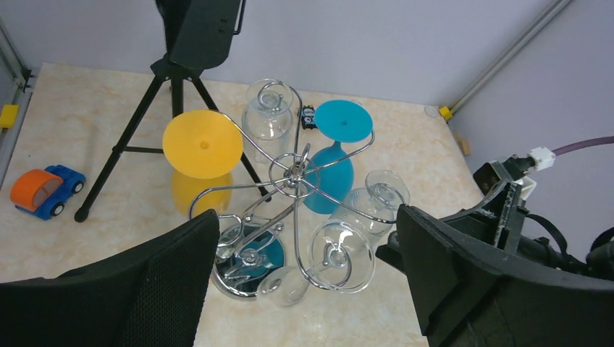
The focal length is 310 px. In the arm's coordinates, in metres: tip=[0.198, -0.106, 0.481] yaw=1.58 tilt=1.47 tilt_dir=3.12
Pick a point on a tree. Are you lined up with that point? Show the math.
Tree: at (295, 174)
Going straight down, the gripper lands at: (221, 333)
Error right in the picture ~ 0.028 m
Error up in the picture ~ 0.117 m
Picture right, in the arm's axes = (cos(yaw), sin(yaw)) = (cos(1.58), sin(1.58)) = (-0.009, 1.000)
Picture up, in the arm's axes = (-sin(yaw), cos(yaw)) = (-1.000, -0.009)
Move = error right * picture right + error up * picture up = 0.028 * (-0.009, 1.000) + 0.117 * (-1.000, -0.009) = (-0.117, 0.027) m
Target = tip + move = (0.198, -0.106) + (-0.117, 0.027) = (0.081, -0.079) m
Distance to move = sqrt((-0.117)**2 + 0.027**2) = 0.120 m
Lined up (within 0.02 m)? 0.120 >= 0.02, so no
